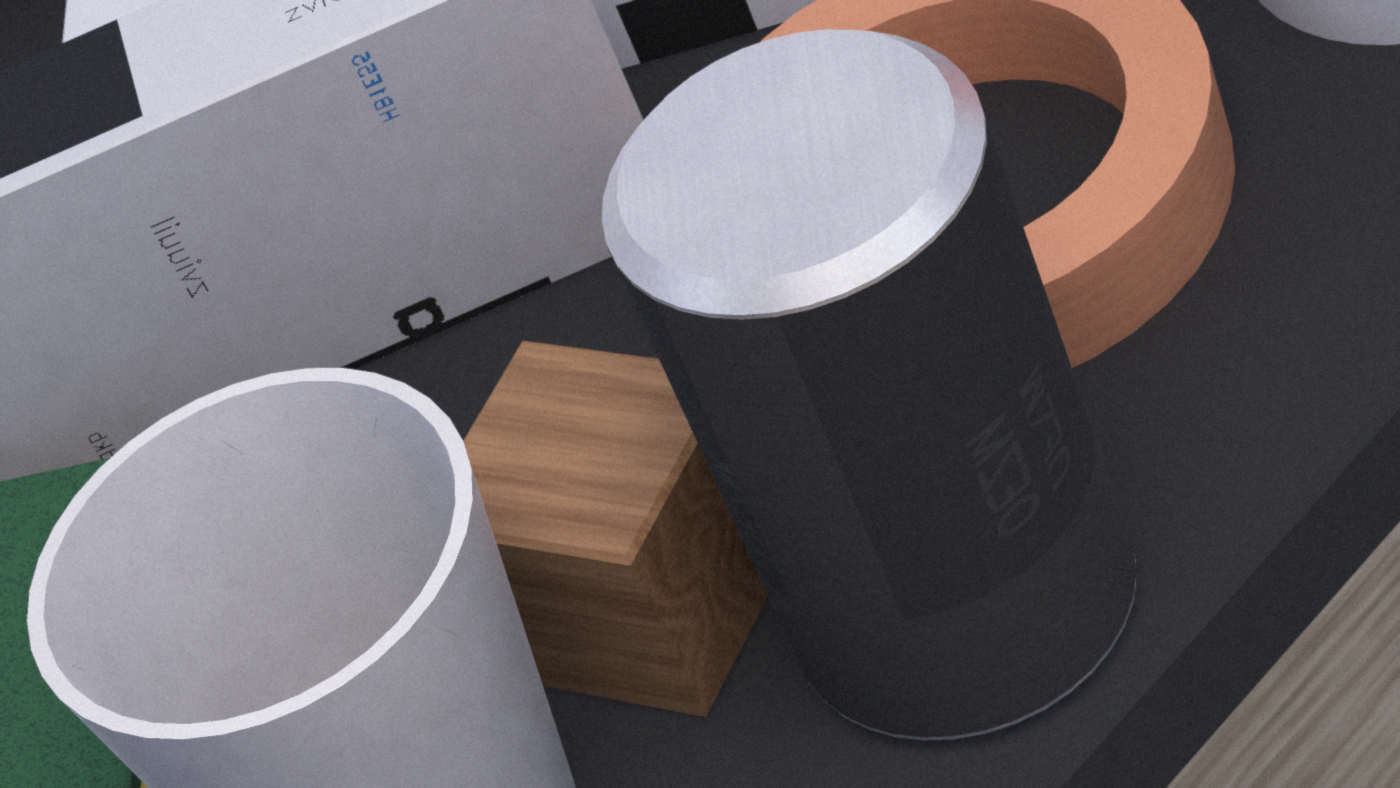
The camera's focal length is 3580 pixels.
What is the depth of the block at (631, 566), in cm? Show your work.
Real span ≈ 7.3 cm
Opposite edges: (559, 345), (678, 711)
Span in the image = √((678 − 559)² + (711 − 345)²) = 385 px
Depth = focal length × real span / span in the image = 3580 × 7.3 / 385 = 67.9 cm
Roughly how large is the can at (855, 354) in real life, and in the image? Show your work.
Real span ≈ 13.3 cm
Opposite edges: (750, 46), (985, 732)
Span in the image = √((985 − 750)² + (732 − 46)²) = 725 px
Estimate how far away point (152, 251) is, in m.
0.73
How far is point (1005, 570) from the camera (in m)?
0.62
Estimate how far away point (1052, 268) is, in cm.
69.2
